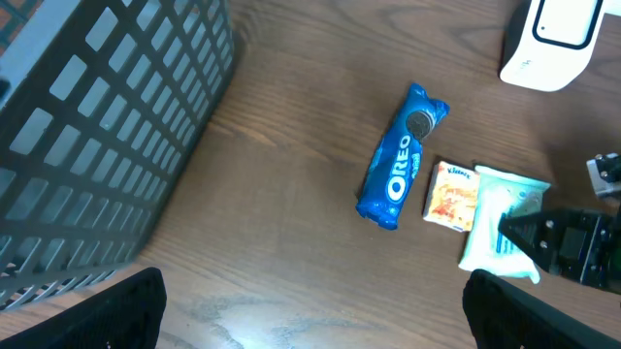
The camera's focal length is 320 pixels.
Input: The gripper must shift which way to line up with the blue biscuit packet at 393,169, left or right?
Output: right
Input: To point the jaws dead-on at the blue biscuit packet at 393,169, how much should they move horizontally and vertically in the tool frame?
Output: right by 3.8 inches / down by 3.5 inches
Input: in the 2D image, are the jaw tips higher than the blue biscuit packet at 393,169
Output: no
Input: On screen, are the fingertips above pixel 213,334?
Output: yes
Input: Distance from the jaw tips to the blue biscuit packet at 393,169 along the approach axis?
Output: 10.8 inches
